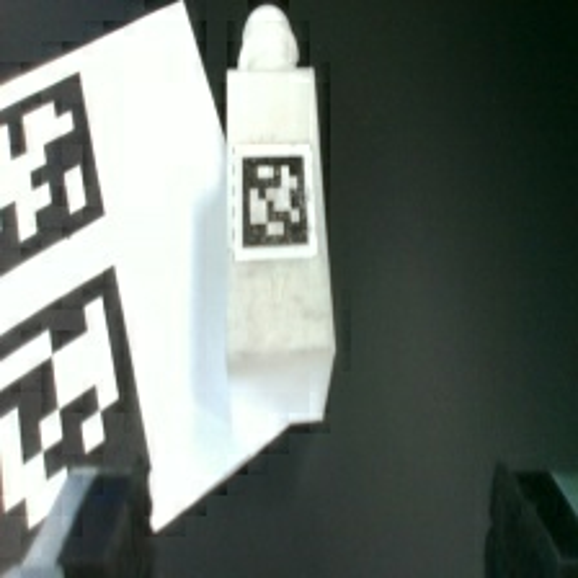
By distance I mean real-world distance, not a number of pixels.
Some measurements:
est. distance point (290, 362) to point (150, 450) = 0.05 m
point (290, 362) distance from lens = 0.11 m
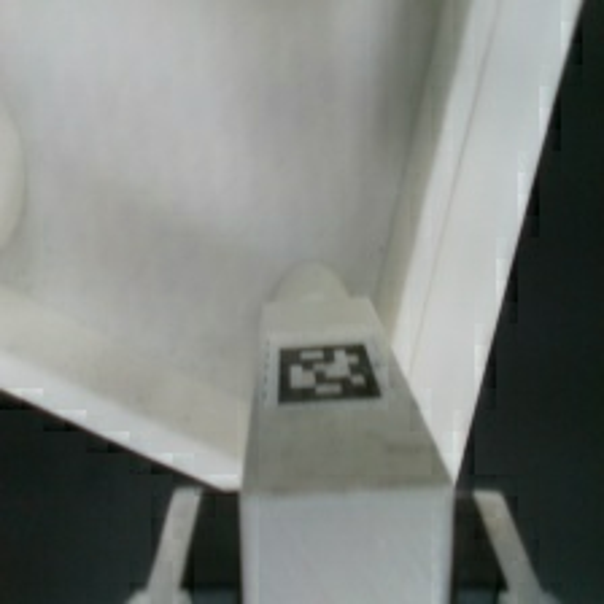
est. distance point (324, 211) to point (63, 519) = 0.12 m
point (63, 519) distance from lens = 0.16 m
